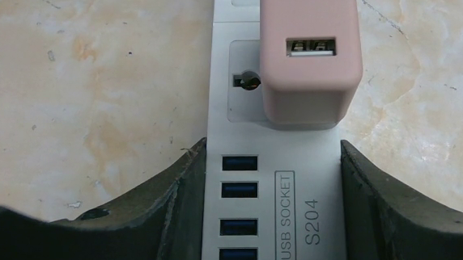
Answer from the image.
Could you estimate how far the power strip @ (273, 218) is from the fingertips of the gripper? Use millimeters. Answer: 37
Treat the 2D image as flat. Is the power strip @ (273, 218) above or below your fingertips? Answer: below
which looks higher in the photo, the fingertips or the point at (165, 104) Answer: the point at (165, 104)
